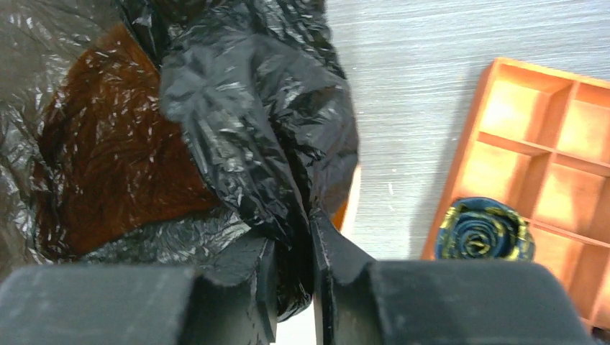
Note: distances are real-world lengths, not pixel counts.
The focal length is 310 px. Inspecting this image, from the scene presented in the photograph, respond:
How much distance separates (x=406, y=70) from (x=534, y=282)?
43.8 cm

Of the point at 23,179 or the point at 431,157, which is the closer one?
the point at 23,179

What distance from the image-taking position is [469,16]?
41.6cm

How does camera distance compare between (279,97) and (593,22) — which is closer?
(279,97)

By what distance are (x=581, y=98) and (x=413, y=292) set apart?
489 millimetres

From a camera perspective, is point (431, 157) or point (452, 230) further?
point (431, 157)

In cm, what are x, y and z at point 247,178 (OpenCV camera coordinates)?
(-1.8, 0.1, 10.5)

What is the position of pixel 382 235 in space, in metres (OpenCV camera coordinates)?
(0.109, 0.079, 0.418)

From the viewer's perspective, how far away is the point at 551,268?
380 mm

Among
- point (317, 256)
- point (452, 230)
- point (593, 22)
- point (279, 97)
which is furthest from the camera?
point (593, 22)

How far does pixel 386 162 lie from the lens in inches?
16.64

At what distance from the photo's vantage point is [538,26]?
40.1cm

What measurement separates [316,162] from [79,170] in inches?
8.83

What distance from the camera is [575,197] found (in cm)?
37.9

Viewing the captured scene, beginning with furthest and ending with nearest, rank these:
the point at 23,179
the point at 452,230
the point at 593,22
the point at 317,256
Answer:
the point at 593,22 → the point at 452,230 → the point at 23,179 → the point at 317,256

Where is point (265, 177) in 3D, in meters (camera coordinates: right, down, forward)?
(-0.012, 0.001, 0.106)

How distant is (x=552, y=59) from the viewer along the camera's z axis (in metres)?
0.40

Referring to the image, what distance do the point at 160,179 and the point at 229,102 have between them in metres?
0.22

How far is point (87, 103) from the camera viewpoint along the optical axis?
10.05 inches

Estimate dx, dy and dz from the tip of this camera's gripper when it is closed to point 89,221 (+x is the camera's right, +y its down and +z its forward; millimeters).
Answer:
(-166, 18, 97)

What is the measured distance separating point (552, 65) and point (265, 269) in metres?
0.49

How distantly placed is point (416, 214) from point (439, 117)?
13.4 centimetres

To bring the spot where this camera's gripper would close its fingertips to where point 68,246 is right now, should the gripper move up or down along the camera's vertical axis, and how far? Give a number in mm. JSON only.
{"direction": "down", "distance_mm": 33}

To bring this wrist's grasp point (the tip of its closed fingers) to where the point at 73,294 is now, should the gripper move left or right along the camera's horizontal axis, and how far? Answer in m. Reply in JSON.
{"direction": "left", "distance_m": 0.021}

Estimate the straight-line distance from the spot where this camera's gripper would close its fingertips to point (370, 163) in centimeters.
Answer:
29.6

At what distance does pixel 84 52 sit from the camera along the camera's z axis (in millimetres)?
249

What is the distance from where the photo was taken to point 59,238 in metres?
0.22
